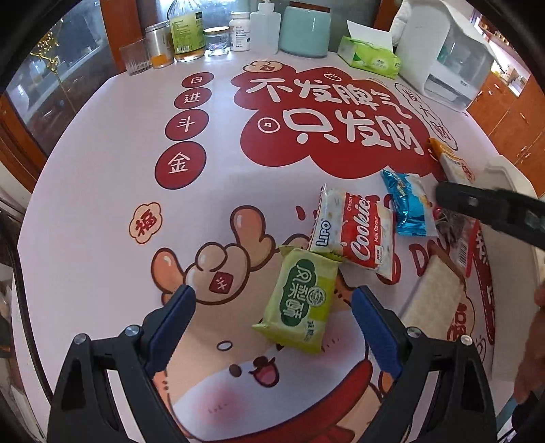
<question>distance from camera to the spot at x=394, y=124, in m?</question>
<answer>Roughly 0.246 metres from the viewpoint.</answer>
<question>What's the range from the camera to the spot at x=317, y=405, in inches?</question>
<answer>The camera is 4.3 inches from the spot at x=317, y=405.</answer>
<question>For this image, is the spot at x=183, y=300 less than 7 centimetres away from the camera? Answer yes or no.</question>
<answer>no</answer>
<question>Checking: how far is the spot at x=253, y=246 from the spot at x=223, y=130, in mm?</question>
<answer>Roughly 137 millimetres in a straight line.</answer>
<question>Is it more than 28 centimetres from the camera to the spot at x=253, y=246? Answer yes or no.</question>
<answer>no</answer>
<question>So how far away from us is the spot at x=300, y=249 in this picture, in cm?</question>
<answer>I'd say 13.8 centimetres.</answer>
